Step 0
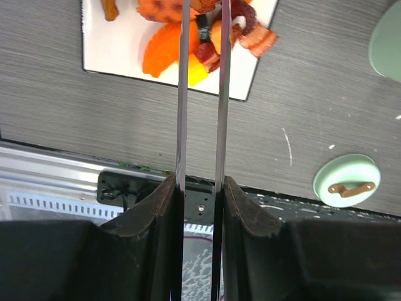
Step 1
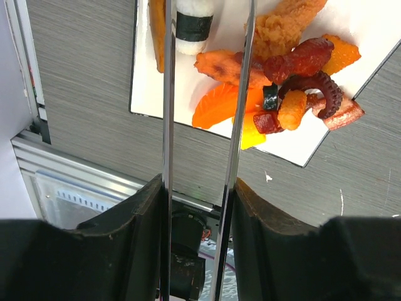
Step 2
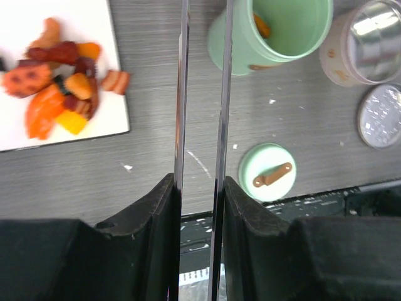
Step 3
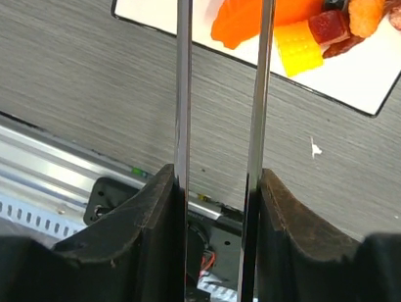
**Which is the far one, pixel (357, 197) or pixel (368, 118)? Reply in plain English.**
Pixel (357, 197) is the more distant one.

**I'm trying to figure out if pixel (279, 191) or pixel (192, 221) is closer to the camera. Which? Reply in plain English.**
Pixel (279, 191) is the nearer one.

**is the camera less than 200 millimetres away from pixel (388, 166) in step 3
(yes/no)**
No.

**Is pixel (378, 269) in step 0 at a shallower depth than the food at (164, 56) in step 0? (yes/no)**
Yes.

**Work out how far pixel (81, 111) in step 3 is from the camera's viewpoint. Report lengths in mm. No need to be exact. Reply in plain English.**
Somewhere near 354 millimetres.

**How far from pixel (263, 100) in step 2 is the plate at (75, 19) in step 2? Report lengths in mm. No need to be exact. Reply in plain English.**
I get 321 millimetres.

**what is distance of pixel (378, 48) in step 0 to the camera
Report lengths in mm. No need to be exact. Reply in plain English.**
Roughly 308 millimetres.

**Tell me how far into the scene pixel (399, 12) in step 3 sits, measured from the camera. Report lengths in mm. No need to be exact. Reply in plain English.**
Approximately 239 millimetres.

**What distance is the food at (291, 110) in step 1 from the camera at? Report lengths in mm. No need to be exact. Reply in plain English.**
It's about 199 millimetres away.

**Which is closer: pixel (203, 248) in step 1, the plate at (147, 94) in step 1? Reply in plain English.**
The plate at (147, 94) in step 1 is nearer the lens.

